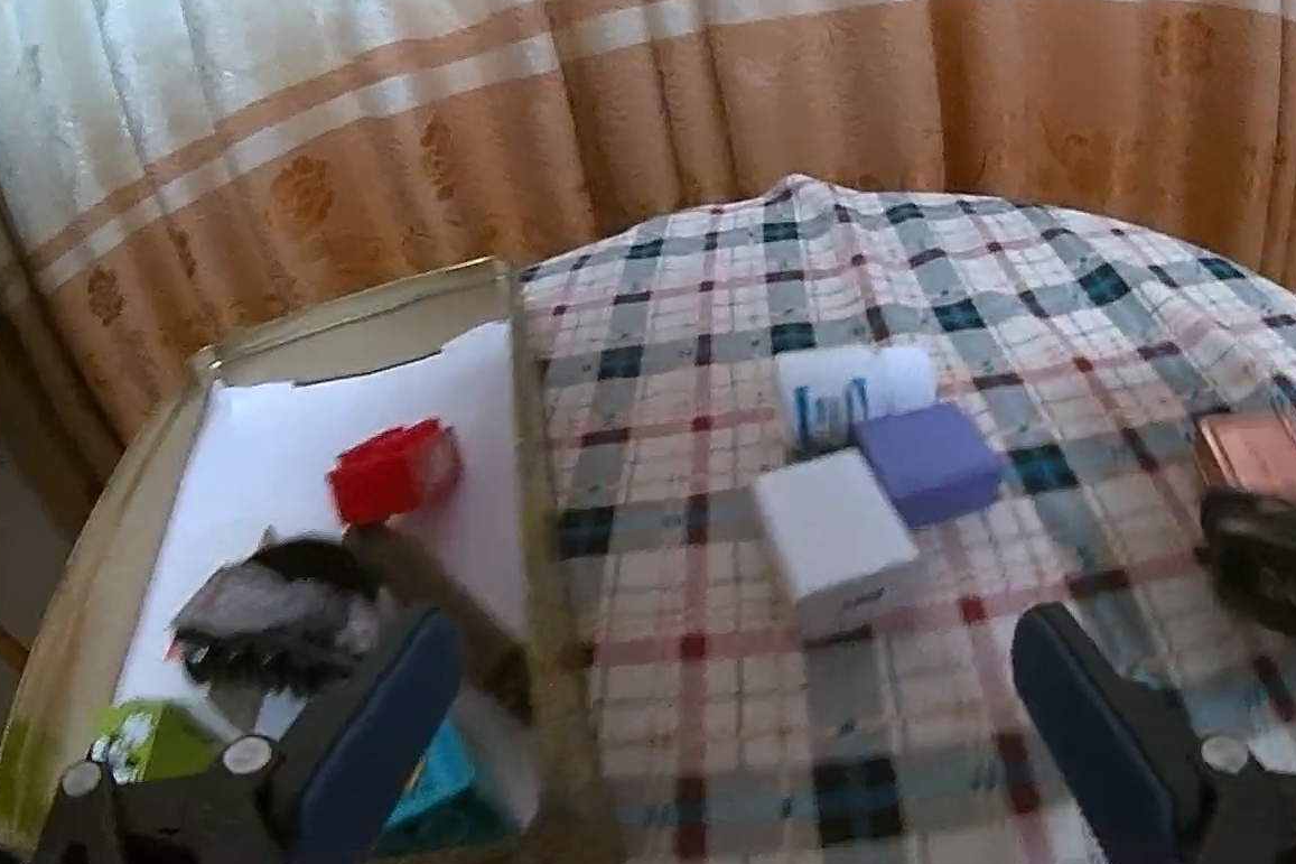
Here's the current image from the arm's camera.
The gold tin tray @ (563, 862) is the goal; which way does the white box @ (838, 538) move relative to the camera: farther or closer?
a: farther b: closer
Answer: b
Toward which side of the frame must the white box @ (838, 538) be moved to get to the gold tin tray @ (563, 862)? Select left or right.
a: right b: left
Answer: b
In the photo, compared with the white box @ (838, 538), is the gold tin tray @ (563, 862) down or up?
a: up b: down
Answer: b
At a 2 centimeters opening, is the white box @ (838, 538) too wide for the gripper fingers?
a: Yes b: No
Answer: a
